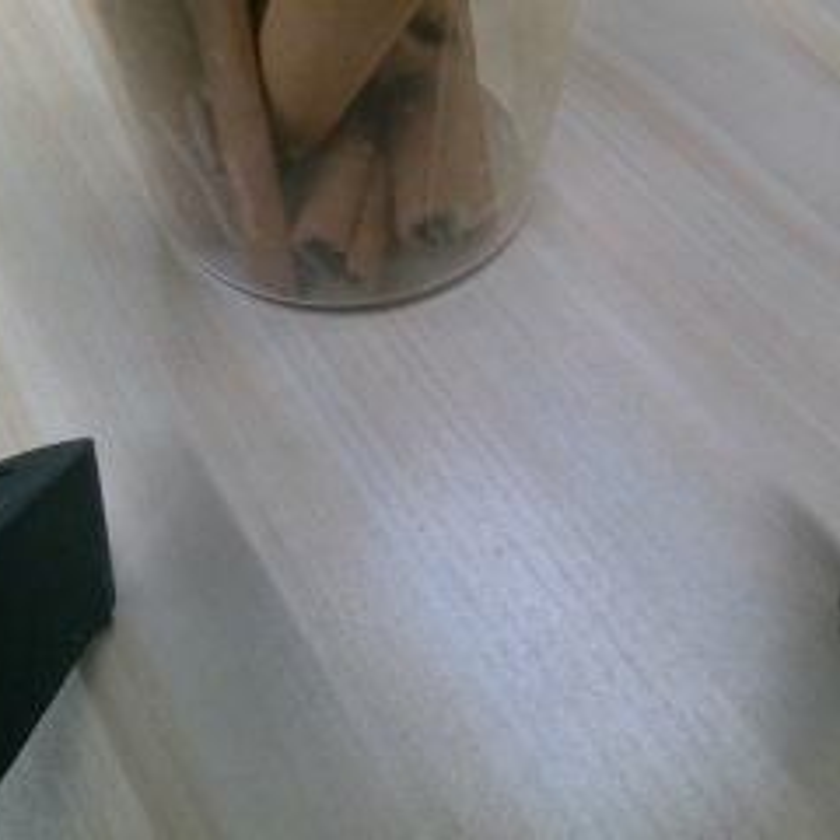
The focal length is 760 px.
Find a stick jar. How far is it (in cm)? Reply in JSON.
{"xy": [341, 120], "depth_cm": 9.4}
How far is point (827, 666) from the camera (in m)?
0.093
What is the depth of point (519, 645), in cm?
9.4
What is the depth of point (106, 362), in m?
0.112
